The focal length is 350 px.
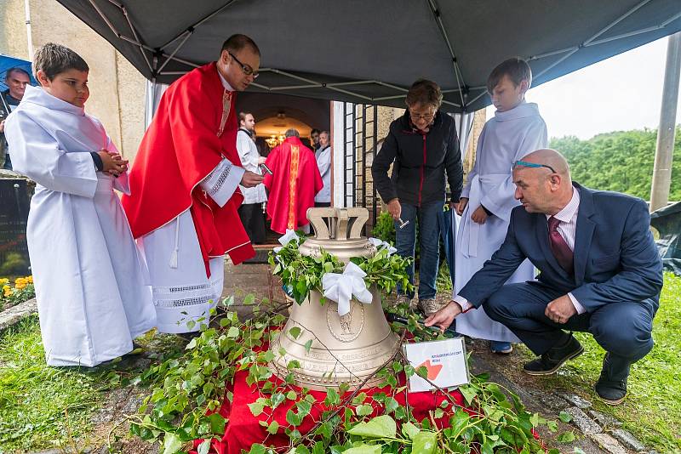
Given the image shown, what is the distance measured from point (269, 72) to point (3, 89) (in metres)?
3.35

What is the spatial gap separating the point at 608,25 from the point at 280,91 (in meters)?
3.09

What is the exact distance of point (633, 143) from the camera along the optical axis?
12.9 metres

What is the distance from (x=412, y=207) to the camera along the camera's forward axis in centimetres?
330

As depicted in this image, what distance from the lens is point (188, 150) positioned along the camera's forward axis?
2.21 m

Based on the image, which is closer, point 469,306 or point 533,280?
point 469,306

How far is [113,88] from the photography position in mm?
7746

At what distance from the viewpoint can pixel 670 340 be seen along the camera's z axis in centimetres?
298

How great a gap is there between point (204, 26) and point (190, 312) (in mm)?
2485

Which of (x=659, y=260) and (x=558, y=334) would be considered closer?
(x=659, y=260)

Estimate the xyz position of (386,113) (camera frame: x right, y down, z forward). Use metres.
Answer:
(0.89, -2.23, 6.86)

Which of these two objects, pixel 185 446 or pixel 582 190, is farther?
pixel 582 190

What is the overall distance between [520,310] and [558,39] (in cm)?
234

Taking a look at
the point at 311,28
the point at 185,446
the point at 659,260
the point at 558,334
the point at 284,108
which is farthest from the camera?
the point at 284,108

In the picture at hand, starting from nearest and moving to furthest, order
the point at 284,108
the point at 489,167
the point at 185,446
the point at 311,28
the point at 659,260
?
the point at 185,446 < the point at 659,260 < the point at 489,167 < the point at 311,28 < the point at 284,108

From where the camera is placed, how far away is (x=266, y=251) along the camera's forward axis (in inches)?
249

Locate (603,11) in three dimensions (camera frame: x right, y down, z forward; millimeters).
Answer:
(1886, -1545, 2508)

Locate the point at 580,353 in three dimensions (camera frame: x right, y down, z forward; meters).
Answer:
(1.56, 0.82, 2.28)

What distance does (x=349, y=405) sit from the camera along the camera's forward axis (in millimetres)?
1246

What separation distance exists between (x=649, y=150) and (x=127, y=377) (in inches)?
638

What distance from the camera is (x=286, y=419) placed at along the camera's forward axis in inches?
47.7

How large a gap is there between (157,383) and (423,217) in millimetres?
2467

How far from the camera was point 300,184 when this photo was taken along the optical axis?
19.8ft
